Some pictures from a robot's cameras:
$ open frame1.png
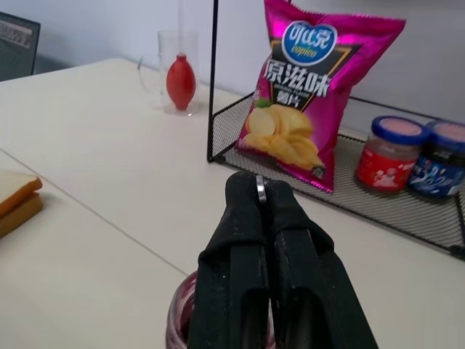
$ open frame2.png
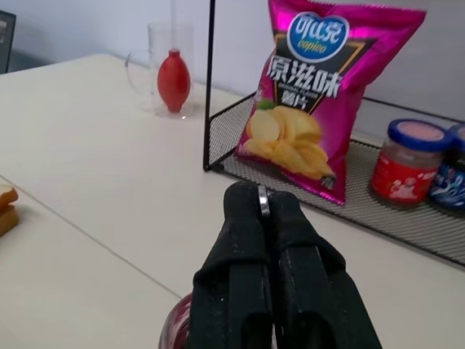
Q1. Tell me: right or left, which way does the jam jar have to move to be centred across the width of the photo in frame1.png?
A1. Left.

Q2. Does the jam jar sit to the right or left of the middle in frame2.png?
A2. Right.

